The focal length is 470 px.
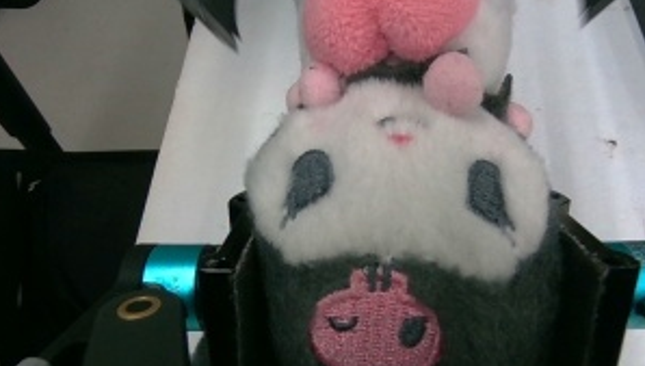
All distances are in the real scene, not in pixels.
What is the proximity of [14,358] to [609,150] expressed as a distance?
0.462m

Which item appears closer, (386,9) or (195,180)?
(386,9)

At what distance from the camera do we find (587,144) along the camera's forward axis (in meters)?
0.257

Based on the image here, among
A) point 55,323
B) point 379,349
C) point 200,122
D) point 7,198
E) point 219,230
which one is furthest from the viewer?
point 7,198

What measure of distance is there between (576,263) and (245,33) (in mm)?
297

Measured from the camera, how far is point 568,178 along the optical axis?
0.247 metres

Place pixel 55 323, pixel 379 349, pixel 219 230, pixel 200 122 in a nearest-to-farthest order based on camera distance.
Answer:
pixel 379 349
pixel 219 230
pixel 200 122
pixel 55 323

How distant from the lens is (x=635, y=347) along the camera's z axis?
0.647ft

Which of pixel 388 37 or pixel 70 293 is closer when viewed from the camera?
pixel 388 37

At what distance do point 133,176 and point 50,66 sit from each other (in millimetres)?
1017

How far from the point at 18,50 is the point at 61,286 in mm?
1198

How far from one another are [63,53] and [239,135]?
4.171 ft

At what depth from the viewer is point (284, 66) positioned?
1.009ft

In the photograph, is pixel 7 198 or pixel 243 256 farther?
pixel 7 198

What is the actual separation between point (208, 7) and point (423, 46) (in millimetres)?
64

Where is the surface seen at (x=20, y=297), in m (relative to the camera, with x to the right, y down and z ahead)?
(-0.255, 0.097, 0.404)

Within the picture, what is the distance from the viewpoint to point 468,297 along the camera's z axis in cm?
5.6

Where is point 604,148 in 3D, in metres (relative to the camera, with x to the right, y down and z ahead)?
(0.158, -0.019, 0.255)

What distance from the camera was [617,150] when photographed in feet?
0.832

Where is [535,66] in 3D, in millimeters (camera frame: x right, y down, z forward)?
(133, -73, 289)

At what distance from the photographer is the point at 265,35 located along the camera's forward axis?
0.323 metres

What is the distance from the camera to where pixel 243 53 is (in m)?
0.317

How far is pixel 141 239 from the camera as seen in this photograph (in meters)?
0.252
